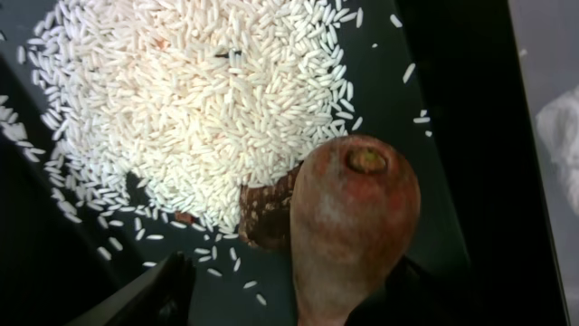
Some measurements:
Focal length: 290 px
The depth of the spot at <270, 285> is 15 cm.
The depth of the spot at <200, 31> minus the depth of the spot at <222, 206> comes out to -2 cm.
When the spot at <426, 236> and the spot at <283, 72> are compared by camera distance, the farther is the spot at <426, 236>.
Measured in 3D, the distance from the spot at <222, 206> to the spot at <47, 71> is 9 cm.
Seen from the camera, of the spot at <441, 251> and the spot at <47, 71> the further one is the spot at <441, 251>.
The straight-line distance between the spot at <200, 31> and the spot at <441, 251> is 15 cm.
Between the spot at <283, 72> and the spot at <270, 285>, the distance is 10 cm.
